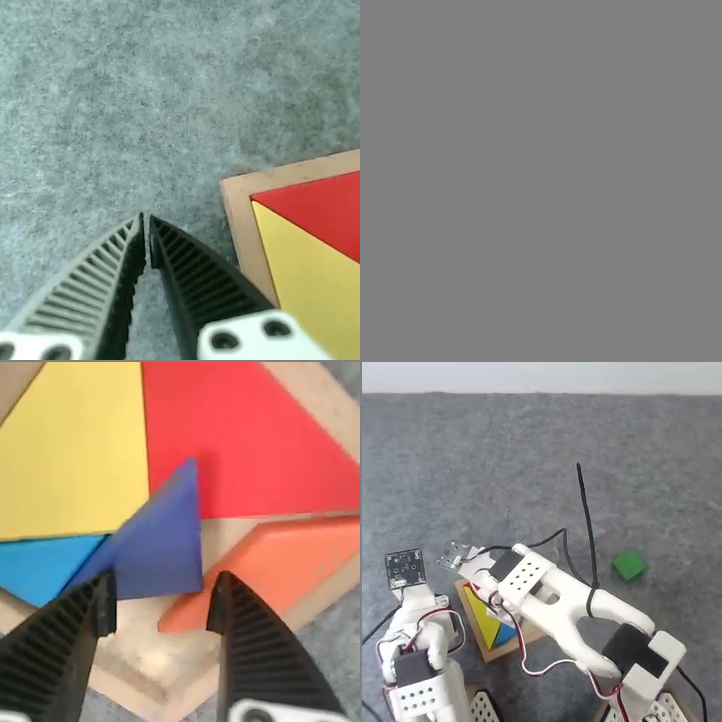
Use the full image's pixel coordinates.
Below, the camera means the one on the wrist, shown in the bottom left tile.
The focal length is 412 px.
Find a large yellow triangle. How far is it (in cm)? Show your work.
Position in the image: (66, 455)
Endpoints: (11, 411), (142, 503)
Span in pixels = sqrt((142 - 11)**2 + (503 - 411)**2) = 160 px
Real span ~ 4.7 cm
Distance from the camera = focal length * real span / span in pixels = 412 * 4.7 / 160 = 12.1 cm
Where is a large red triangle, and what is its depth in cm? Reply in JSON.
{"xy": [245, 428], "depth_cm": 11.9}
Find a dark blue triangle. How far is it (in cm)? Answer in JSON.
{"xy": [159, 547], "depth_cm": 12.9}
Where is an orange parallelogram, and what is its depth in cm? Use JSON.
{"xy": [273, 565], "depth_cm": 13.8}
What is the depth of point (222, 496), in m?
0.128
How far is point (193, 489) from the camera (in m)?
0.120
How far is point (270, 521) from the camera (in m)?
0.136
